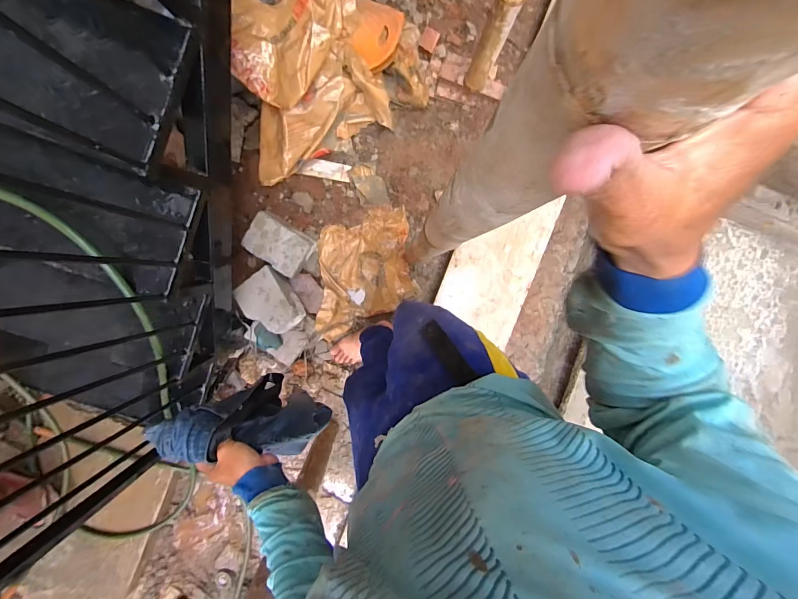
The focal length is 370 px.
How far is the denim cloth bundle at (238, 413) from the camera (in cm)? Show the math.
Endpoints: (165, 461), (313, 399)
Real span ~ 29.0 cm
Span in pixels = sqrt((313 - 165)**2 + (461 - 399)**2) = 160 px
Depth = focal length * real span / span in pixels = 370 * 29.0 / 160 = 67.1 cm
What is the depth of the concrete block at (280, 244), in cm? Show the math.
Endpoints: (246, 231), (319, 274)
Real span ~ 28.5 cm
Span in pixels = sqrt((319 - 246)**2 + (274 - 231)**2) = 85 px
Depth = focal length * real span / span in pixels = 370 * 28.5 / 85 = 124.1 cm
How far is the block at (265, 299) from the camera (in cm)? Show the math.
Endpoints: (250, 276), (290, 330)
Real span ~ 22.2 cm
Span in pixels = sqrt((290 - 250)**2 + (330 - 276)**2) = 67 px
Depth = focal length * real span / span in pixels = 370 * 22.2 / 67 = 122.6 cm
